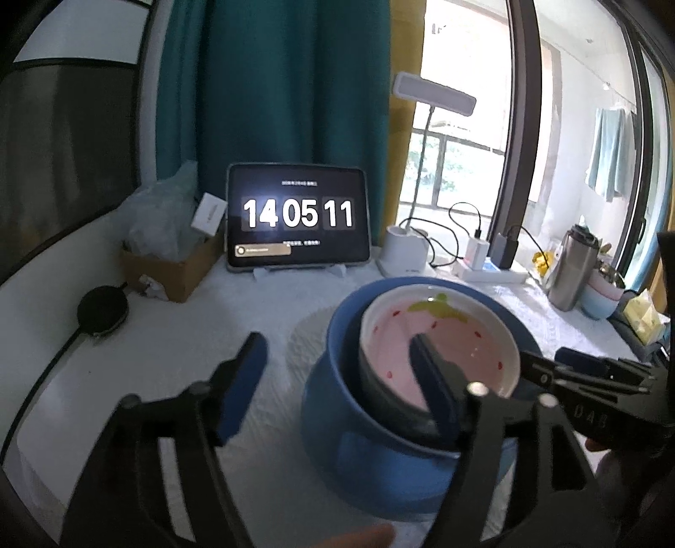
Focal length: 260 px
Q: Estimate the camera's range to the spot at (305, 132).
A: Looks like 43.3 cm.
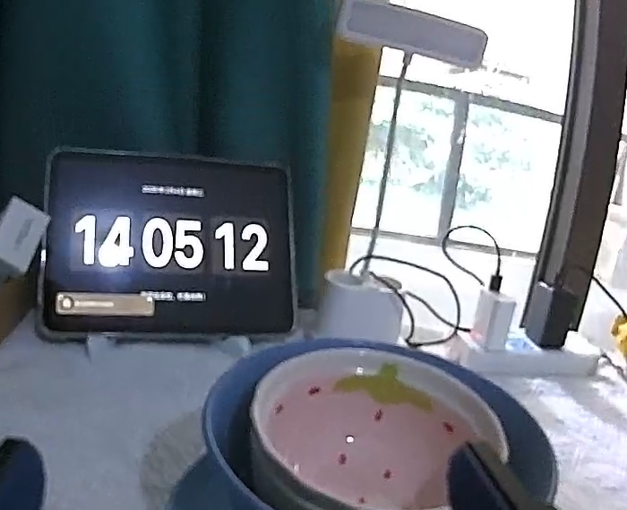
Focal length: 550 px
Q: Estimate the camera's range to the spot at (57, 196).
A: Looks like 46.9 cm.
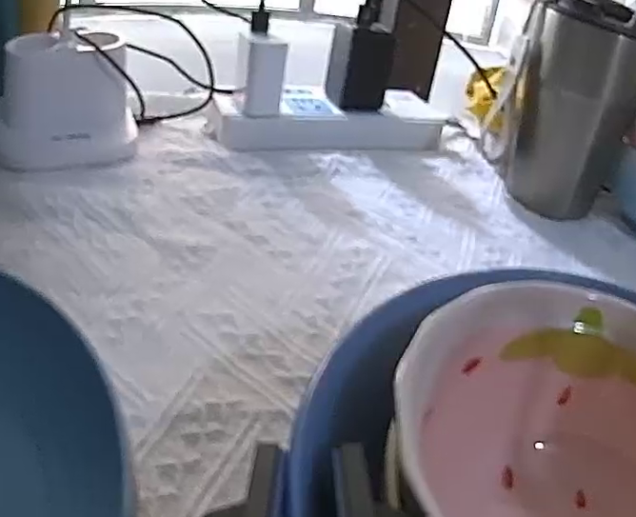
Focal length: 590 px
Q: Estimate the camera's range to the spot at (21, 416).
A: Looks like 17.3 cm.
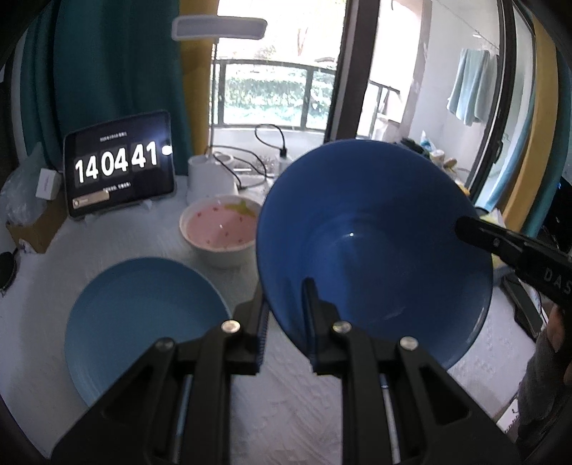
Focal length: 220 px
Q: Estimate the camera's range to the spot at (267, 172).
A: Looks like 48.2 cm.
